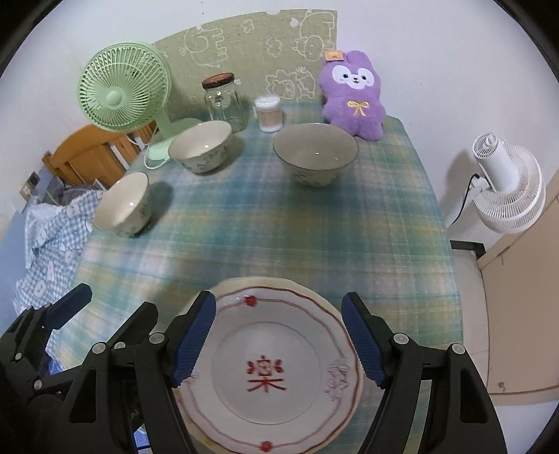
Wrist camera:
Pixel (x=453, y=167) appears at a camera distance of 53.1 centimeters.
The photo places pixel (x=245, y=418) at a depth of 16.0 centimeters.
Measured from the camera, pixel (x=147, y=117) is 33.5 centimeters away.
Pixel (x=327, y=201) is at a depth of 32.0 centimeters.
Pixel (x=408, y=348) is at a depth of 6.5 centimeters.
